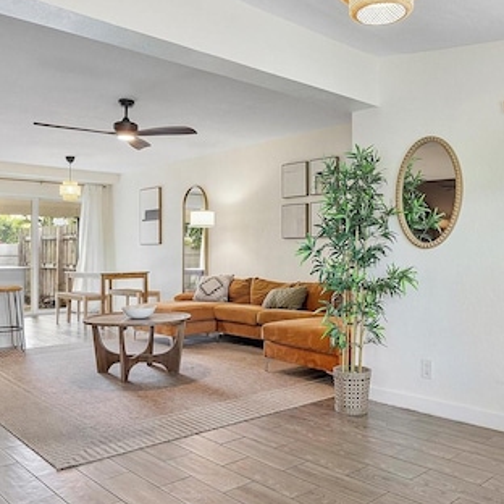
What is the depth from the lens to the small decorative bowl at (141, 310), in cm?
482.0
